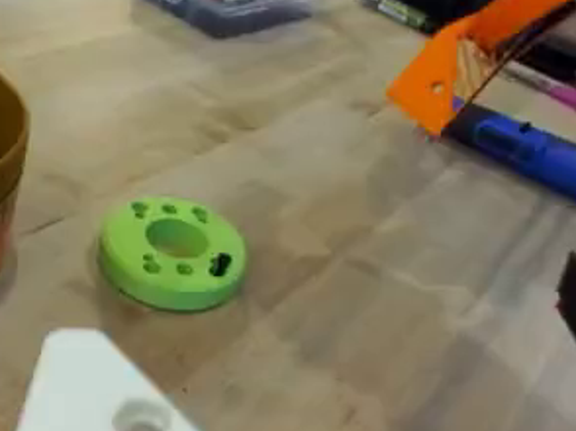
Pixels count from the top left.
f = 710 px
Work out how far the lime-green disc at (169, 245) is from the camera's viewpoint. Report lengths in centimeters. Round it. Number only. 44
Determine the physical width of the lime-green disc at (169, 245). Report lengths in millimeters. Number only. 86
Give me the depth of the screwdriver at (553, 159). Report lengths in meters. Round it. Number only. 0.63
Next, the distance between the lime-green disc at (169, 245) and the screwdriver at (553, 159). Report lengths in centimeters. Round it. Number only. 39
